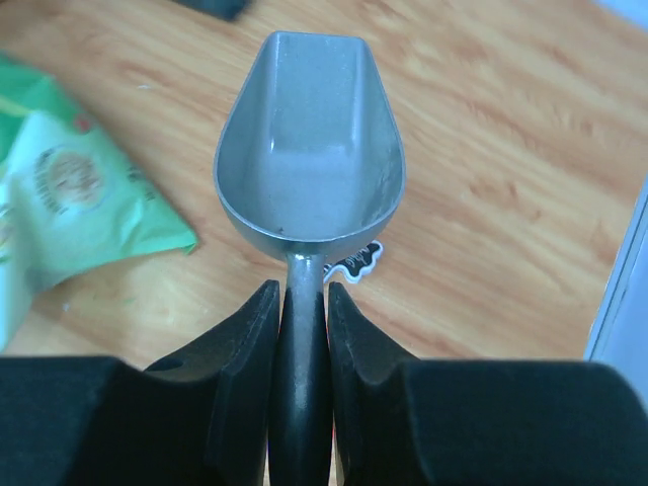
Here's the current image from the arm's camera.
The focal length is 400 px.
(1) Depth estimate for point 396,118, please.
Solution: The depth is 16 inches.
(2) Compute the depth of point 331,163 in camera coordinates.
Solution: Roughly 8 inches.
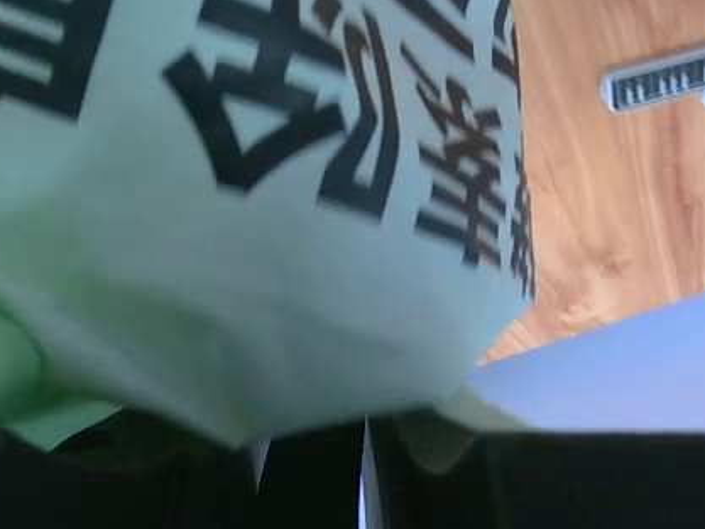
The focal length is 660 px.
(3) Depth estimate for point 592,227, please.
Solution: The depth is 16 inches.
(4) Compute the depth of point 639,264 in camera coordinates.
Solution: Roughly 19 inches.
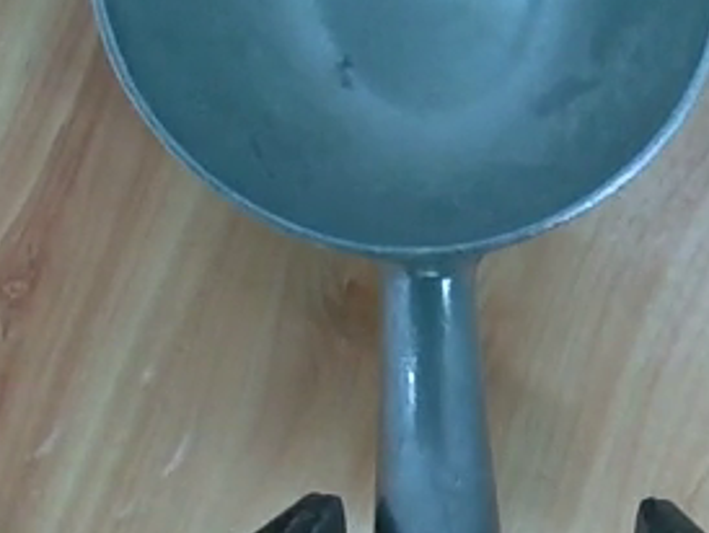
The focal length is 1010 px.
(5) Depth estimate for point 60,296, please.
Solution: The depth is 7 inches.
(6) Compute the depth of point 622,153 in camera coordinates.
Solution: Roughly 5 inches.
